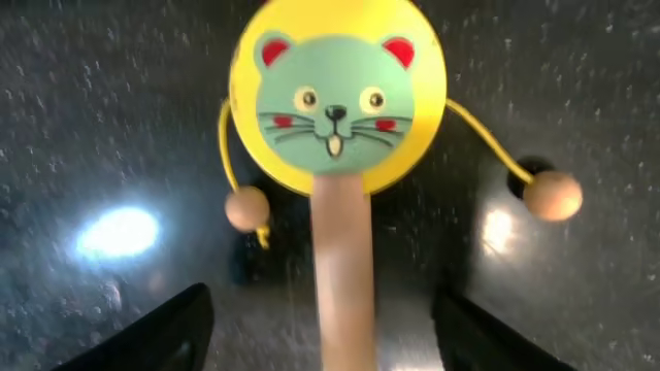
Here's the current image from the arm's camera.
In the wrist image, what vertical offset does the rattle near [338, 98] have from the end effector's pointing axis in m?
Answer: 0.057 m up
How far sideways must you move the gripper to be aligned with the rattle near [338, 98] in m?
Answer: 0.002 m right
